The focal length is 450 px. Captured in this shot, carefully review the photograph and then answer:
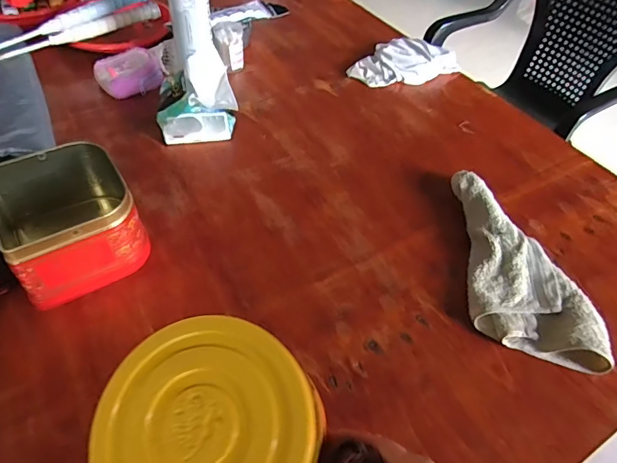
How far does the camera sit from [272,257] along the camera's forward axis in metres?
0.551

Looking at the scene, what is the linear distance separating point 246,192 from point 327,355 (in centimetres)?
26.3

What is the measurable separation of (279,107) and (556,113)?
2.606 ft

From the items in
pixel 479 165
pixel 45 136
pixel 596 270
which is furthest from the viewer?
pixel 479 165

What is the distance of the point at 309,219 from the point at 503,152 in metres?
0.359

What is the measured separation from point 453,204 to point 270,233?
26.2cm

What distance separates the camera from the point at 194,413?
0.278 meters

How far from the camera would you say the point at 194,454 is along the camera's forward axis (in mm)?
269

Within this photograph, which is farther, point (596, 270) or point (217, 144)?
point (217, 144)

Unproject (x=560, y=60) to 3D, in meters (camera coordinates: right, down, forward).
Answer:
(0.641, -0.435, 1.132)

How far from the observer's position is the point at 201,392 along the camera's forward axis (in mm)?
284

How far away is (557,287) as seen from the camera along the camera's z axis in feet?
1.704

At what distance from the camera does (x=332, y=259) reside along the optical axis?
560 millimetres

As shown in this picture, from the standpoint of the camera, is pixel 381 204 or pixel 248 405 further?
pixel 381 204

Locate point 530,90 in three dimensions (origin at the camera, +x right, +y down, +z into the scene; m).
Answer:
(0.595, -0.378, 1.194)

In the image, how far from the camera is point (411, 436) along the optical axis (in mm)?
425

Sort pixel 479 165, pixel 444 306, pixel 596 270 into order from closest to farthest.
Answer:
pixel 444 306, pixel 596 270, pixel 479 165

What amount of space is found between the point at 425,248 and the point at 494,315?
0.389ft

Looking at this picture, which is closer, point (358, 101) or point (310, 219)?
point (310, 219)

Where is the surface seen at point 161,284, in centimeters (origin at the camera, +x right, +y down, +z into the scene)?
(-17.1, 6.2, 51.8)

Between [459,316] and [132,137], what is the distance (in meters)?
0.547

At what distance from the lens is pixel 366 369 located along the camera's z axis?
466 mm

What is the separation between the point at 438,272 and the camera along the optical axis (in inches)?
21.53
